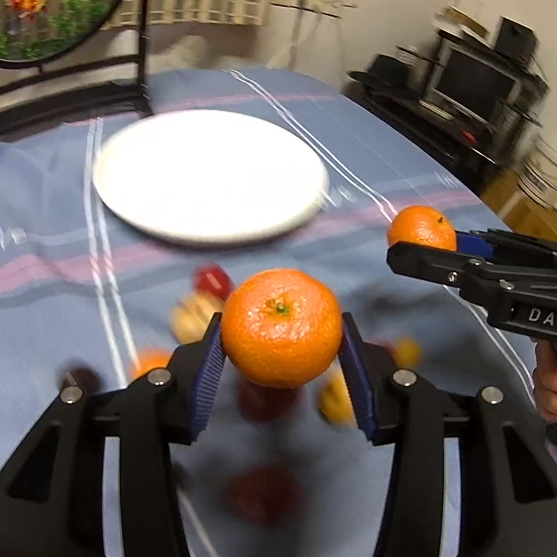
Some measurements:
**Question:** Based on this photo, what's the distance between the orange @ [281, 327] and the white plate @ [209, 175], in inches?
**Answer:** roughly 11.0 in

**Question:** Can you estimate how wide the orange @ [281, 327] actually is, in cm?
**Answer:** roughly 4.3 cm

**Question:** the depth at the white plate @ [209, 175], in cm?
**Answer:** roughly 33.9 cm

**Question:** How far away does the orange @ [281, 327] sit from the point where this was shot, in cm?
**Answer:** roughly 9.3 cm

